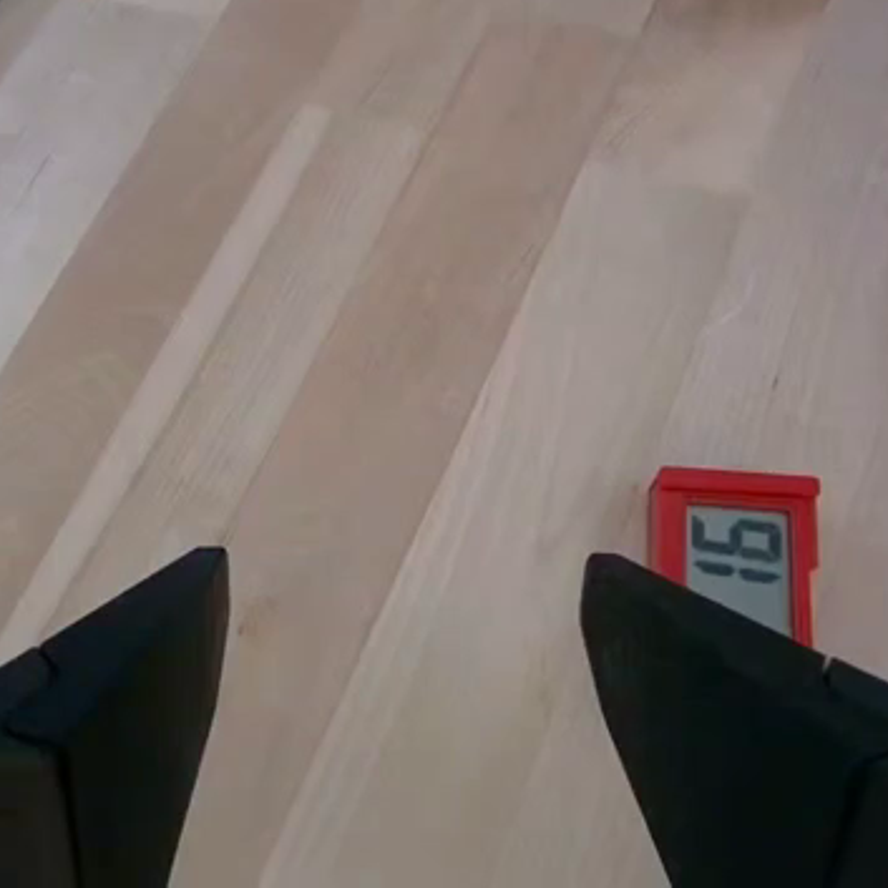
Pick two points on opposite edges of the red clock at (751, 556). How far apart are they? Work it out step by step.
Physical span ≈ 3.6 cm
Edges: (649, 550), (815, 561)
Apparent span = √((815 − 649)² + (561 − 550)²) = 166 px
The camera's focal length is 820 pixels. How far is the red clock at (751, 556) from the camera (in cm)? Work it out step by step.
Distance from the camera = focal length × physical span ÷ apparent span = 820 × 3.6 ÷ 166 = 17.8 cm
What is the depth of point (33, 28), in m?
0.309
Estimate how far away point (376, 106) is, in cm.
26.4
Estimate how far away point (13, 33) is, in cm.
31.1
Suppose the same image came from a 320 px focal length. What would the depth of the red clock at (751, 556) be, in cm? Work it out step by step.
Distance from the camera = focal length × physical span ÷ apparent span = 320 × 3.6 ÷ 166 = 6.9 cm
